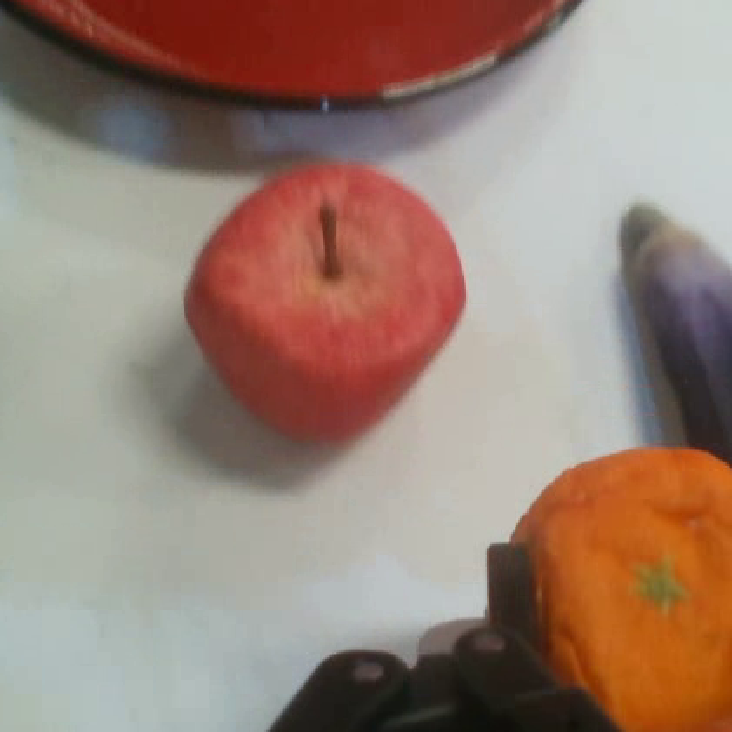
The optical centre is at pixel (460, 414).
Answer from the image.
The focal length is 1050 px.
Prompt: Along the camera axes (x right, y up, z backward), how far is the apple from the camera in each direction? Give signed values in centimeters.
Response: (-3.4, 3.0, -26.2)

